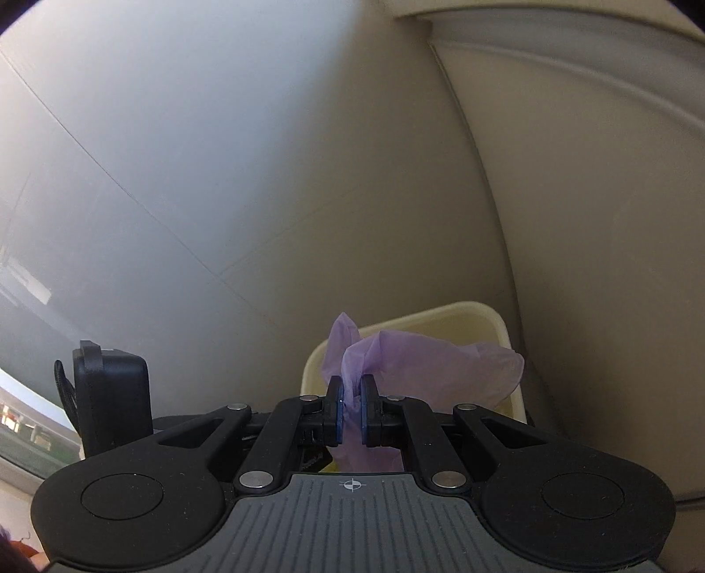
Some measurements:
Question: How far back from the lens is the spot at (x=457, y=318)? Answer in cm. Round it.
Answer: 29 cm.

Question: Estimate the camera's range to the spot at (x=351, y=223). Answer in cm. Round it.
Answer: 35 cm.

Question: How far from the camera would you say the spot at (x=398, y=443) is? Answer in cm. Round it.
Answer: 9 cm.

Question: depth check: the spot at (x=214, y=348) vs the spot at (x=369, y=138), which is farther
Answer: The spot at (x=214, y=348).

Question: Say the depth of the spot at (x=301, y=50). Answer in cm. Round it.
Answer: 22 cm.

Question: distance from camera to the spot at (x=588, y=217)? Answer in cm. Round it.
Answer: 15 cm.

